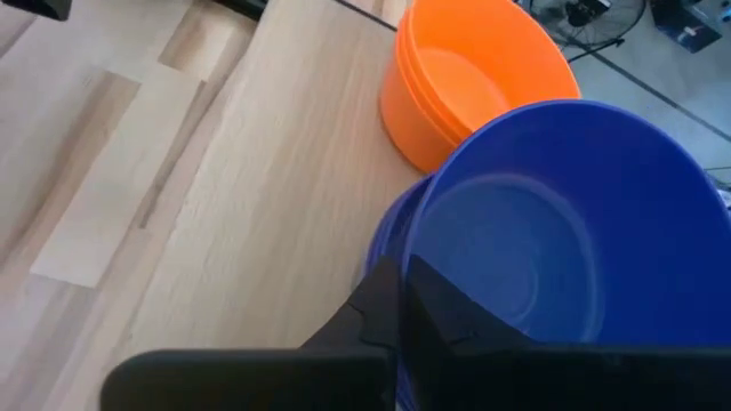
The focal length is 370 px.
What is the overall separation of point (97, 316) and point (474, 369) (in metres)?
0.284

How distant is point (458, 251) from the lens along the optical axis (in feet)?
0.456

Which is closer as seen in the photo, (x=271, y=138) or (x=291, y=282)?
(x=291, y=282)

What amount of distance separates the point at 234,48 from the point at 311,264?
291 mm

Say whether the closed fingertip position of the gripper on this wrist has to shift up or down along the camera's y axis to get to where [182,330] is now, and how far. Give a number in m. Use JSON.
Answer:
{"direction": "down", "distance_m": 0.028}

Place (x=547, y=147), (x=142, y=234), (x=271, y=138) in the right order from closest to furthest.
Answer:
1. (x=547, y=147)
2. (x=271, y=138)
3. (x=142, y=234)

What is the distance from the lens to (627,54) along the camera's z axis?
259.8cm

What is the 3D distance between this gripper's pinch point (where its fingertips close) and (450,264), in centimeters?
3.6

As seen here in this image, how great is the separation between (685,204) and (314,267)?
147 millimetres

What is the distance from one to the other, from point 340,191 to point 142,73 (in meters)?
0.249

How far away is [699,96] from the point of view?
2.842 meters

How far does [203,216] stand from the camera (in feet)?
0.522

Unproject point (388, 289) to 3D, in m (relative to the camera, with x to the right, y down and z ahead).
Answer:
(0.005, 0.017, 0.081)

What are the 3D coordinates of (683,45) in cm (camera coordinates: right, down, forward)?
(264.0, -135.9, 304.9)

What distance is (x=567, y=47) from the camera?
6.896 feet

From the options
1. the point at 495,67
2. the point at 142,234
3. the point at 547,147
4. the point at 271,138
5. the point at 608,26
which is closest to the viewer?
the point at 547,147

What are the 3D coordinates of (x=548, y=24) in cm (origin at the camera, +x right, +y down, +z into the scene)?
(103.3, -103.5, 206.3)

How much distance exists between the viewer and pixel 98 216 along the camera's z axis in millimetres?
271

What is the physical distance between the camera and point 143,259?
0.273m

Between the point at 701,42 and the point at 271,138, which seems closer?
the point at 271,138

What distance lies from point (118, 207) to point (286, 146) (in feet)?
0.573

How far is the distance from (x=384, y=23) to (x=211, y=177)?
0.539 feet

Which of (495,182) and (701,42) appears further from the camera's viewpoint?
(701,42)

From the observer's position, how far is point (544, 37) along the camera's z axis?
0.228 m

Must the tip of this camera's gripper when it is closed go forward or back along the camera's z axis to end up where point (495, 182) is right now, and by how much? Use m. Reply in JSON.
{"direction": "forward", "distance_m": 0.034}

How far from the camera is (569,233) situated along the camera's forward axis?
15.5cm

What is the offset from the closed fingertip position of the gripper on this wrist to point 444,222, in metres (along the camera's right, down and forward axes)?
(0.019, -0.014, 0.028)
